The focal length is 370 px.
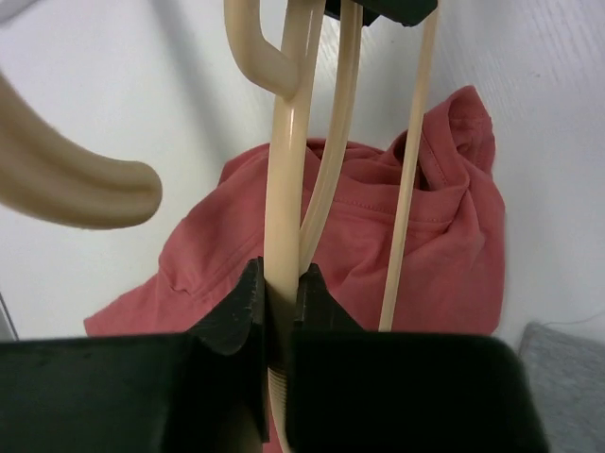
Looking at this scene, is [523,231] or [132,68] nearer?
[523,231]

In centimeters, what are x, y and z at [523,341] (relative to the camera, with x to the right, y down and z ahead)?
(15.2, 8.0, 25.6)

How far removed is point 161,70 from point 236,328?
314 mm

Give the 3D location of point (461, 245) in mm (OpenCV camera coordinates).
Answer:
(92, 11, 218)

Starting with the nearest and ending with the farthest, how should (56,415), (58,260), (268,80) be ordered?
(56,415) < (268,80) < (58,260)

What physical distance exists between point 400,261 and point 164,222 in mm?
227

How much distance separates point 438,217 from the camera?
0.224 metres

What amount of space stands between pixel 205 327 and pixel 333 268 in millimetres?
161

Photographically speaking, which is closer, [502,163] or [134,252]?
[502,163]

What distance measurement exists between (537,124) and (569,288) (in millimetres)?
112

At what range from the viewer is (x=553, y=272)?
24.9 centimetres

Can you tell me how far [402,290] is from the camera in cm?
22.0

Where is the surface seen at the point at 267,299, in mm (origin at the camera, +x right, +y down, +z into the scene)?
(-12, 22, 110)

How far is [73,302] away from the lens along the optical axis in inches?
15.78

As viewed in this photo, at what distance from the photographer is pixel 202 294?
0.937 feet

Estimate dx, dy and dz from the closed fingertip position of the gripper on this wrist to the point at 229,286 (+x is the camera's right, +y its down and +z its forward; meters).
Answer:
(-0.050, 0.025, 0.122)

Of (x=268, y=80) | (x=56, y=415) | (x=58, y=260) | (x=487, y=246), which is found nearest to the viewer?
(x=56, y=415)

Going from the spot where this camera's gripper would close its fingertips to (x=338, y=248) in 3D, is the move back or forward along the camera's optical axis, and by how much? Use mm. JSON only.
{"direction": "forward", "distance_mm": 90}

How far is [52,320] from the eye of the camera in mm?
415

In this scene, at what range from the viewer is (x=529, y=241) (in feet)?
0.824

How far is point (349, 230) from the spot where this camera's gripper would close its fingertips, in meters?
0.096

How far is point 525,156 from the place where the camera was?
0.806 feet

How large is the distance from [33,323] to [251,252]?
337mm

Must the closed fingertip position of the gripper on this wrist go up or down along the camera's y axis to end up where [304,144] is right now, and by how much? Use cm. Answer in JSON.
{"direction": "up", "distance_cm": 4.2}

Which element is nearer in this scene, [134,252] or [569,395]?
[569,395]

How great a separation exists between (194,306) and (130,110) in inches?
7.60

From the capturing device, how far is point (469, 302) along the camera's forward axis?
223 mm
